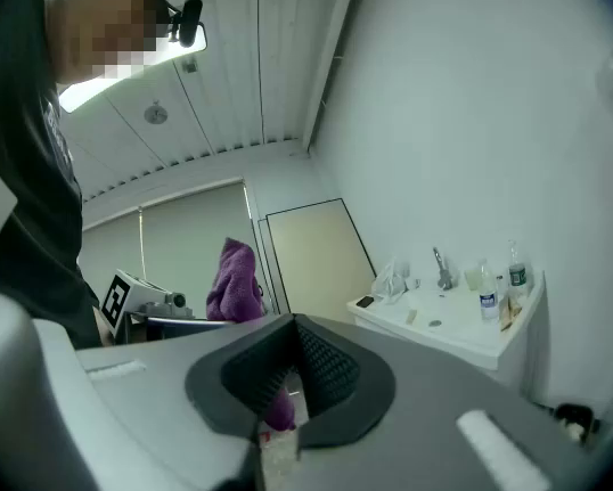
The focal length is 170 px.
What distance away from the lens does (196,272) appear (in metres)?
2.112

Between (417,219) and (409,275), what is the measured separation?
444 mm

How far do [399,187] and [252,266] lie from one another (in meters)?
1.240

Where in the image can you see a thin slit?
(294, 393)

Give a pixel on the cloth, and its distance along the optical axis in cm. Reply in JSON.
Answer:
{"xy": [238, 284], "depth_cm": 15.2}

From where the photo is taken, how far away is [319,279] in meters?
1.661

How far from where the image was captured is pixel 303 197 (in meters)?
2.272

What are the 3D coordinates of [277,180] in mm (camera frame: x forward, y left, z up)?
(2322, 414, 924)

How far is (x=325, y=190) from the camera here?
2249 millimetres

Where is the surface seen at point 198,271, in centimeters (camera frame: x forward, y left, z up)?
(211.9, 146.5, -37.8)

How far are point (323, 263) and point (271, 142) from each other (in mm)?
1973

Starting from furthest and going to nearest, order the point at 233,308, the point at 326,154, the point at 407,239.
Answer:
the point at 326,154
the point at 407,239
the point at 233,308

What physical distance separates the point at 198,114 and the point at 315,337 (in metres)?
2.342

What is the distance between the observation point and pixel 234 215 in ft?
7.661

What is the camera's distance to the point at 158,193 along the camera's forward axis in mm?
2041

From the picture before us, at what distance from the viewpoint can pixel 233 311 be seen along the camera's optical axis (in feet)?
0.475

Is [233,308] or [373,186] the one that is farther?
[373,186]

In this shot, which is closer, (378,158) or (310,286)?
(378,158)

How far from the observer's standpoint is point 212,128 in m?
1.688
